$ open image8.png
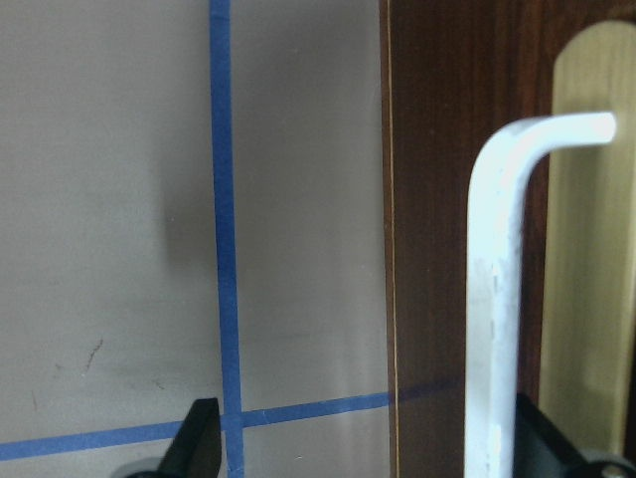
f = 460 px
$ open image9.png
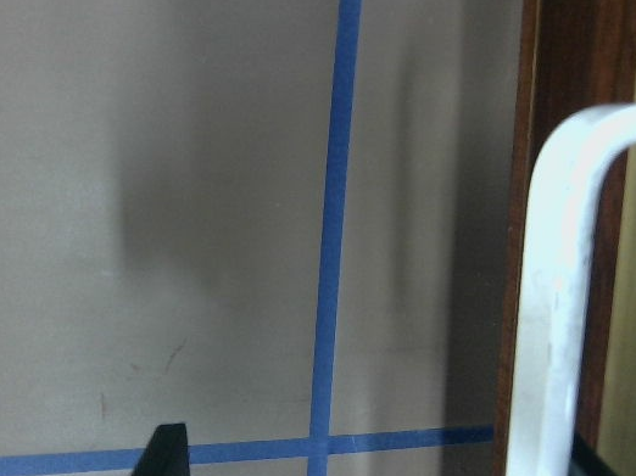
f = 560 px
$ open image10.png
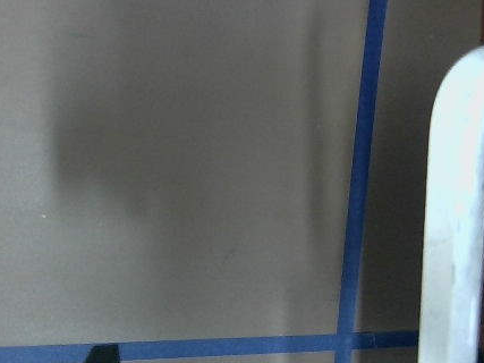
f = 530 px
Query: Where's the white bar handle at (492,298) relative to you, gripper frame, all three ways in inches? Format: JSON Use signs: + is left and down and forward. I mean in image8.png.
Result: {"left_in": -1.2, "down_in": -1.9, "forward_in": -1.5}
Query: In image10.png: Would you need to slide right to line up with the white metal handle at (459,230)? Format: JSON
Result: {"value": true}
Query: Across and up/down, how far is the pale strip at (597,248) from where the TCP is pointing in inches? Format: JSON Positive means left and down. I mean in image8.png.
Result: {"left_in": -2.4, "down_in": -2.3}
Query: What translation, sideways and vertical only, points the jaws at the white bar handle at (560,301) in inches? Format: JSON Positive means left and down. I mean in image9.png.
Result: {"left_in": -1.8, "down_in": -1.7}
